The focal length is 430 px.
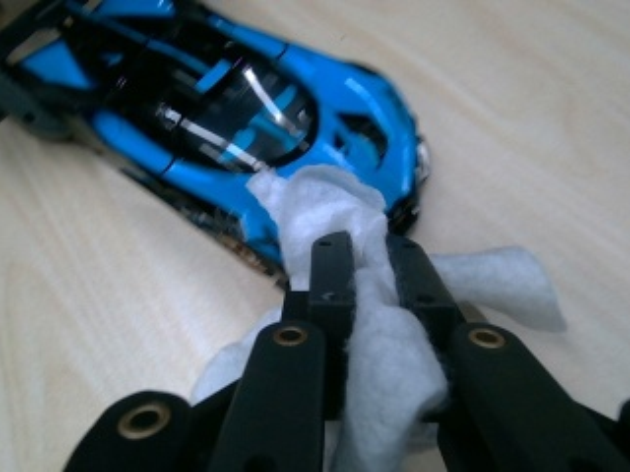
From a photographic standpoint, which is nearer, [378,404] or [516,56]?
[378,404]

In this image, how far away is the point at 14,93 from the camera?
14.0 cm

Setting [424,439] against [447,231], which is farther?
[447,231]

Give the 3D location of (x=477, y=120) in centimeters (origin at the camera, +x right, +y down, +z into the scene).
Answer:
(5.5, -3.9, 14.4)

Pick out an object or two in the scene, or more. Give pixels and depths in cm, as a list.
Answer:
- car (229, 109): 12.7 cm
- cloth (337, 209): 9.5 cm

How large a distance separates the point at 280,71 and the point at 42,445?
0.12 metres

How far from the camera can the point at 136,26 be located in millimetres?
149

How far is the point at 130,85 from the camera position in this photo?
0.14m

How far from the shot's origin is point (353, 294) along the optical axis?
0.08 meters

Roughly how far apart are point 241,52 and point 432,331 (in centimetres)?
10.9

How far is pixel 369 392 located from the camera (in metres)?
0.07

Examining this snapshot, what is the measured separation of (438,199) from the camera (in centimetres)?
13.2

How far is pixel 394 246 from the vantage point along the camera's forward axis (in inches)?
3.60

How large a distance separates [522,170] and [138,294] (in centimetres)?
12.5

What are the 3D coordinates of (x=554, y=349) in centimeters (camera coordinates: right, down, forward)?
(6.0, 2.8, 10.6)

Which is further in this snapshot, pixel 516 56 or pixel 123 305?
pixel 516 56

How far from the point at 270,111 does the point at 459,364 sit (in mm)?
91

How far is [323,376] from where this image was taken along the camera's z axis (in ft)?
0.20
